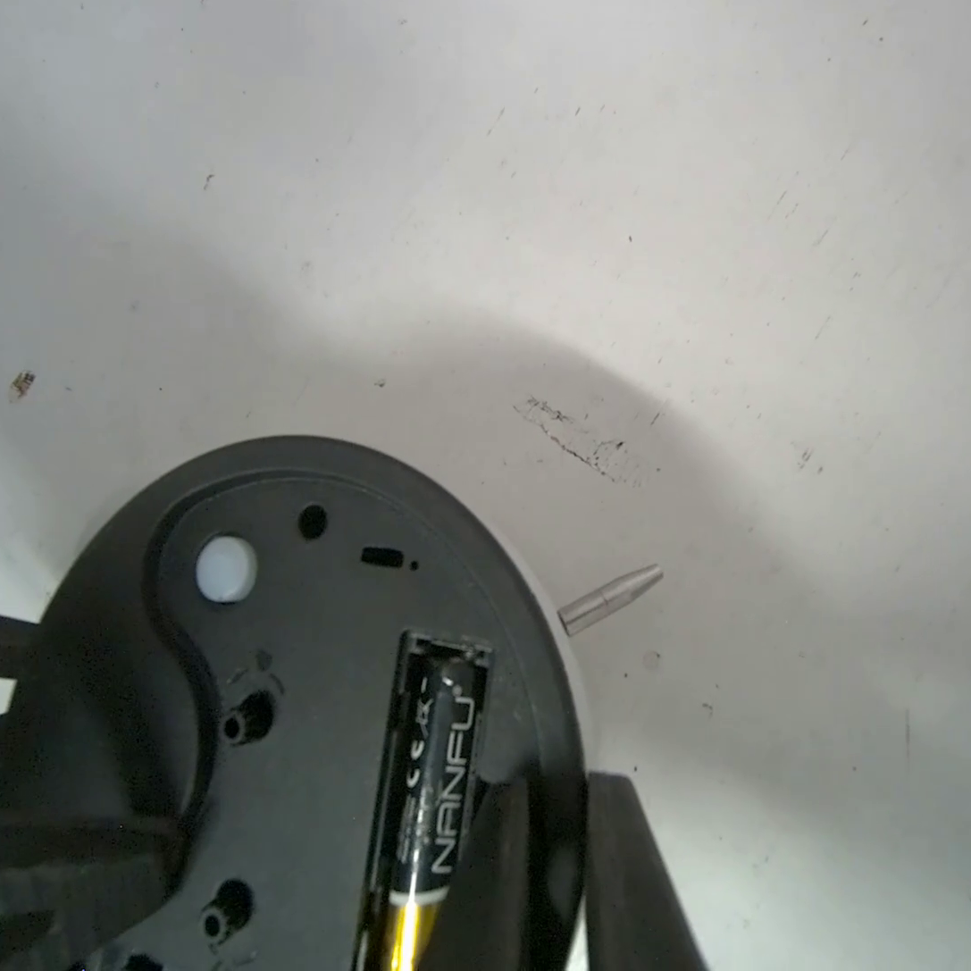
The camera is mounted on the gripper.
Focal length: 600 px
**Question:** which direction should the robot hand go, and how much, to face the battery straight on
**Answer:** Left: 0.012 m, down: 0.002 m.

